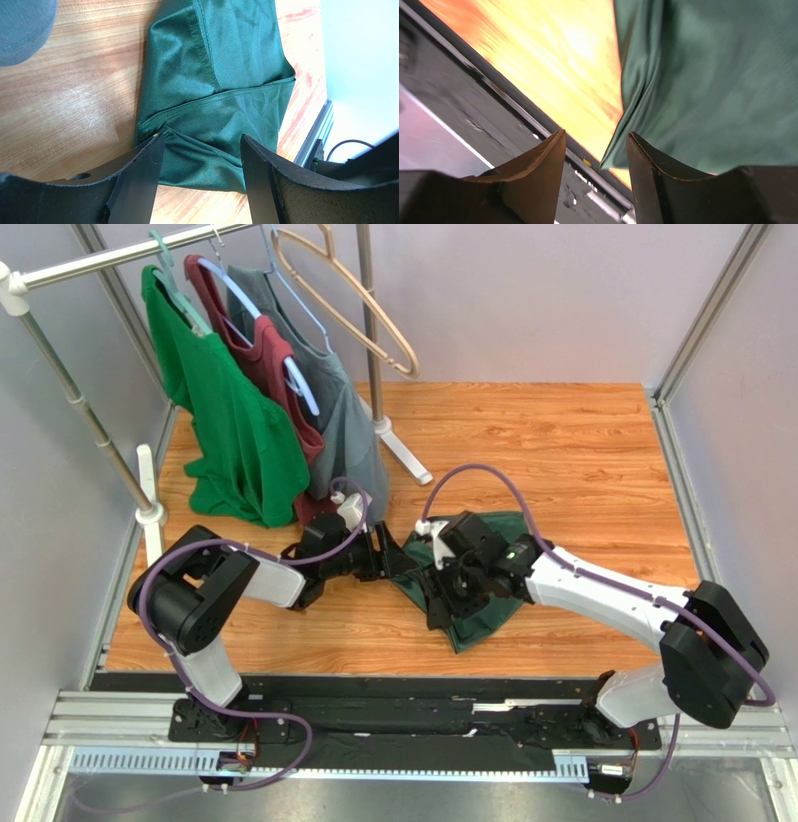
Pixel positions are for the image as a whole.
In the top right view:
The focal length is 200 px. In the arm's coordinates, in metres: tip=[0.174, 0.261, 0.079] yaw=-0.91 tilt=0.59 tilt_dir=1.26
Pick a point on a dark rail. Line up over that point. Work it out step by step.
Dark rail: pixel (469, 107)
Spot straight below the gripper: (619, 104)
Offset right in the picture ≈ -0.221 m
Offset up in the picture ≈ -0.032 m
Picture right, in the arm's axes = (cos(yaw), sin(yaw)) = (cos(-0.91), sin(-0.91)) = (0.614, -0.790)
Picture up, in the arm's axes = (-sin(yaw), cos(yaw)) = (0.790, 0.614)
Move = offset right × picture right + offset up × picture up = -0.221 × (0.614, -0.790) + (-0.032) × (0.790, 0.614) = (-0.161, 0.155) m
Goal = tip + move = (0.174, 0.261) + (-0.161, 0.155) = (0.013, 0.416) m
Distance to move = √((-0.161)² + 0.155²) = 0.223 m
Lined up before moving (within 0.02 m)? 0.223 ≥ 0.02, so no
